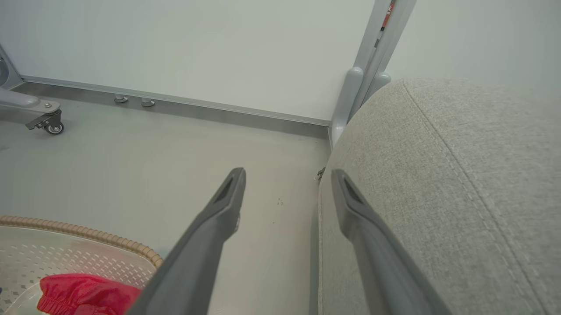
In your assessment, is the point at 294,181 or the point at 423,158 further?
the point at 294,181

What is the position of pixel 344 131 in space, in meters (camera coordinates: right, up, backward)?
(0.098, 0.039, -0.327)

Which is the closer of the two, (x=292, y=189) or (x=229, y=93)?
(x=292, y=189)

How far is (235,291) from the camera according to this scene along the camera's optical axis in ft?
1.124

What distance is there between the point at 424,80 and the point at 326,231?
215 mm

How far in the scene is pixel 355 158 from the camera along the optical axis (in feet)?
0.782

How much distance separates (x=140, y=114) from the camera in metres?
0.633

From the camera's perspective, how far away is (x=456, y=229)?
0.120 metres

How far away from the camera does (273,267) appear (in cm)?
37.7

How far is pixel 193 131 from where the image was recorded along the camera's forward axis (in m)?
0.608

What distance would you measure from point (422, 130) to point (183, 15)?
1.685 ft

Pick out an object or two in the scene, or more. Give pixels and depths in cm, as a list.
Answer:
- basket [87,231]: 23.8 cm
- caster [52,127]: 51.6 cm
- seat [460,197]: 12.8 cm
- grey post [368,87]: 52.1 cm

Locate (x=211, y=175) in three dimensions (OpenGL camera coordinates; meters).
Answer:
(-0.162, -0.045, -0.506)

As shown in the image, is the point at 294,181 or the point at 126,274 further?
the point at 294,181

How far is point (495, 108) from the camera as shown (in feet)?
0.558

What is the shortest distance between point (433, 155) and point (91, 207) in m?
0.556

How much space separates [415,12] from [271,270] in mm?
566

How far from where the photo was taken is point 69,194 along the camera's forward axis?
1.383 ft
